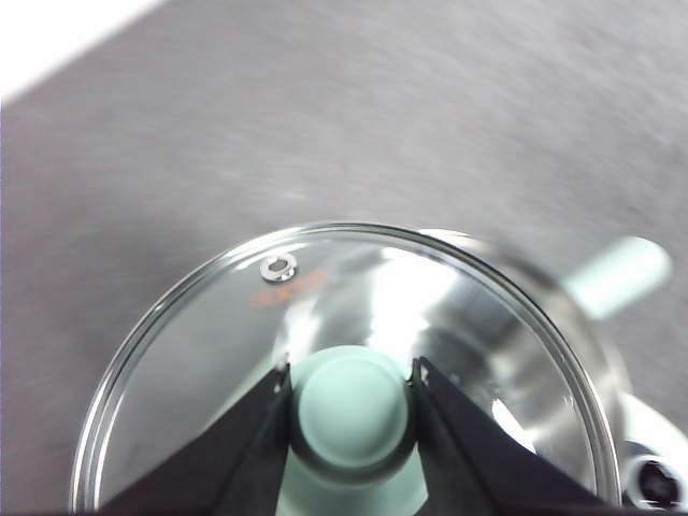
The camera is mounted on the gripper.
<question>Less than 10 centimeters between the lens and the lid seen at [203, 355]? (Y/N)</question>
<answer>N</answer>
